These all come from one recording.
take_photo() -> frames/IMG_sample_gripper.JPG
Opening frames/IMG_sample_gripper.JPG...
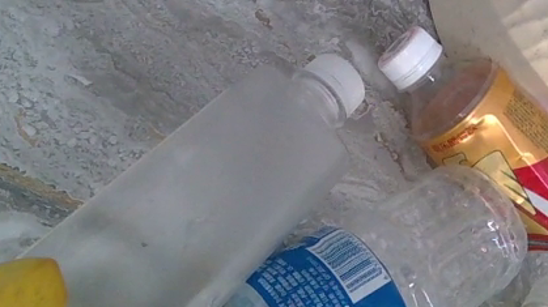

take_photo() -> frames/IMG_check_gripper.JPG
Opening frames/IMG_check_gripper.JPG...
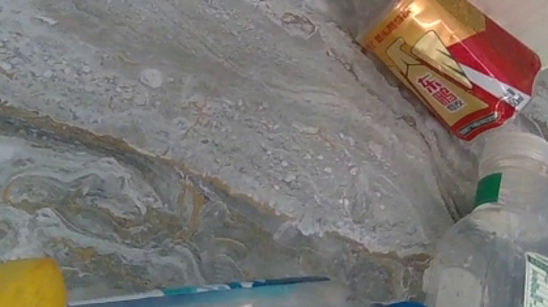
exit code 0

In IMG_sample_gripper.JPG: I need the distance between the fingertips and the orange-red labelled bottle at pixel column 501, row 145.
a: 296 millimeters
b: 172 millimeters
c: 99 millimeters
b
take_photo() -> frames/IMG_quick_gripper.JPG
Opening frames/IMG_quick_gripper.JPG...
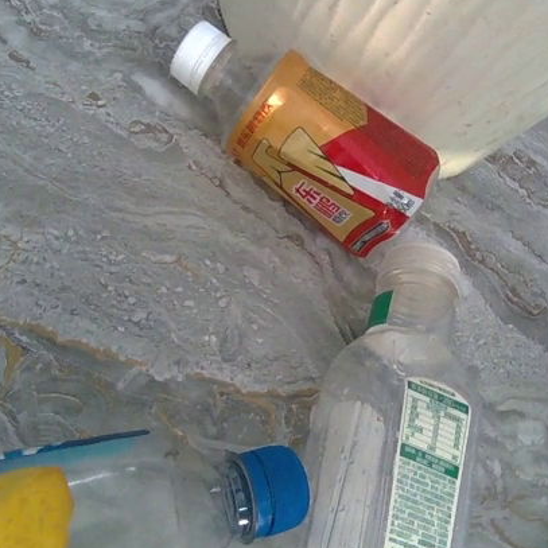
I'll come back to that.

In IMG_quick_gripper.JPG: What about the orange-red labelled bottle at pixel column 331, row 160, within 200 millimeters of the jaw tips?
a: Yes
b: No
a
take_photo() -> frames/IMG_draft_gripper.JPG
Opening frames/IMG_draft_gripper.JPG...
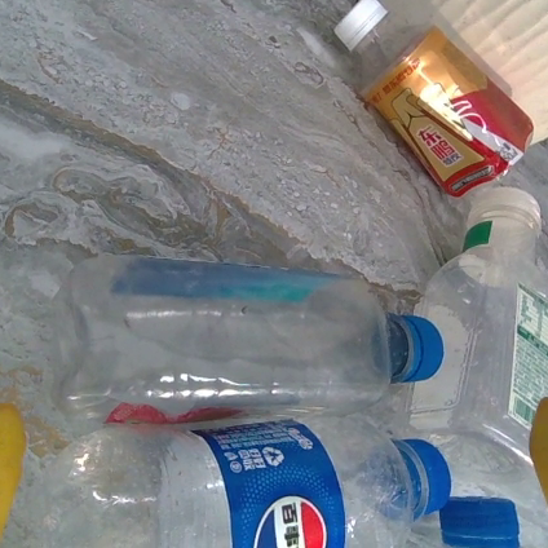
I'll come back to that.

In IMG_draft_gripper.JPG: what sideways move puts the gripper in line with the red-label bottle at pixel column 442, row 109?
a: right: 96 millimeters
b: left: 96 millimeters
a
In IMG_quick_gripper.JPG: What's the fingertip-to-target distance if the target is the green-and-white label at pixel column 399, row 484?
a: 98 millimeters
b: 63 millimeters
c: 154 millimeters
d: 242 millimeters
a
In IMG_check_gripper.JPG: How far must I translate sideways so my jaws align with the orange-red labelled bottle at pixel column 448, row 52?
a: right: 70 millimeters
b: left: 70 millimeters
a
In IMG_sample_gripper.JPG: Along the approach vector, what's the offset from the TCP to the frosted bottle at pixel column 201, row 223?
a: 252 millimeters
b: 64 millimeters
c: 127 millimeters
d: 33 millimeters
b
